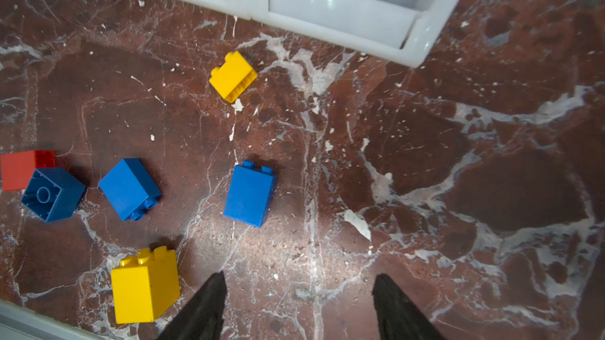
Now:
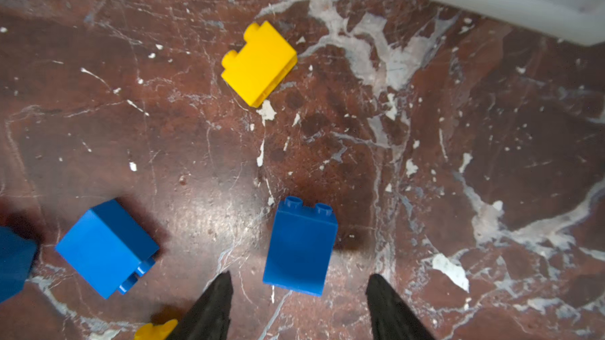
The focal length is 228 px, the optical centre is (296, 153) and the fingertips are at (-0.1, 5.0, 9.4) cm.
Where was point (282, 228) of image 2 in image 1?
[238, 178]
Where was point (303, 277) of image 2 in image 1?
[248, 212]
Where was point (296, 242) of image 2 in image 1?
[246, 187]
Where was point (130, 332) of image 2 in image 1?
[134, 255]
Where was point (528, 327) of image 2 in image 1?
[416, 273]
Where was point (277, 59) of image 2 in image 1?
[242, 71]
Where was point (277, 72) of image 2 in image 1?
[241, 79]
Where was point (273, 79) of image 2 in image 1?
[239, 83]
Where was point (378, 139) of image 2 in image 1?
[307, 126]
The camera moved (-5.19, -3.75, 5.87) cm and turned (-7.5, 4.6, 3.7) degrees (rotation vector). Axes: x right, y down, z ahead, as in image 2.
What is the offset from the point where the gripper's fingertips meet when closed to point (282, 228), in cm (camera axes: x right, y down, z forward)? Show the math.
In image 1: (238, 178)
Lens distortion: small
With the camera's turn undone = (238, 178) rotated by (7.5, -4.6, -3.7) degrees = (219, 153)
Parallax in y = 153 - 228 = -75 px
Pixels from centre = 153 - 153 = 0 px
Depth = (focal length * move down - pixels from centre * move ahead) / parallax = (228 * (-3.75) - 0 * 5.87) / (-75) = (-855 - 0) / (-75) = -855 / (-75) = 11.4 cm
Right of the camera ~ -0.7 cm
Down from the camera ~ 3.5 cm
Offset = (right, down, depth) - fingertips = (-0.7, 3.5, 11.4) - (-0.1, 5.0, 9.4) = (-0.6, -1.5, 2.0) cm
Would closing now pinch that exact spot? no
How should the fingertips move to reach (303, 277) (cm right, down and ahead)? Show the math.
In image 1: (248, 212)
Lens distortion: small
With the camera's turn undone = (248, 212) rotated by (7.5, -4.6, -3.7) degrees = (233, 185)
Parallax in y = 185 - 277 = -92 px
Pixels from centre = 185 - 153 = 32 px
Depth = (focal length * move down - pixels from centre * move ahead) / parallax = (228 * (-3.75) - 32 * 5.87) / (-92) = (-855 - 187.84) / (-92) = -1042.84 / (-92) = 11.3 cm
Right of the camera ~ 0.4 cm
Down from the camera ~ 5.8 cm
Offset = (right, down, depth) - fingertips = (0.4, 5.8, 11.3) - (-0.1, 5.0, 9.4) = (0.5, 0.8, 1.9) cm
Would closing now pinch that exact spot? maybe
